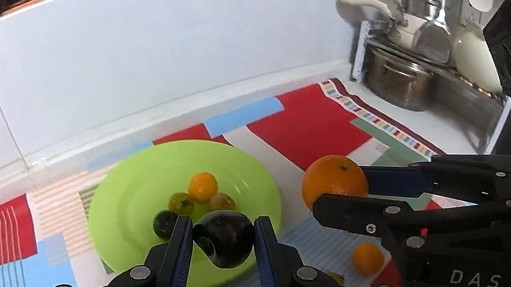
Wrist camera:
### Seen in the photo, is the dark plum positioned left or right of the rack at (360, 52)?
left

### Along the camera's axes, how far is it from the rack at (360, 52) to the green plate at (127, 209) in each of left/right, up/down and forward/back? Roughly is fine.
left: 45 centimeters, down: 31 centimeters, back: 25 centimeters

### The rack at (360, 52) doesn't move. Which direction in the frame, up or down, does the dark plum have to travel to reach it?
up

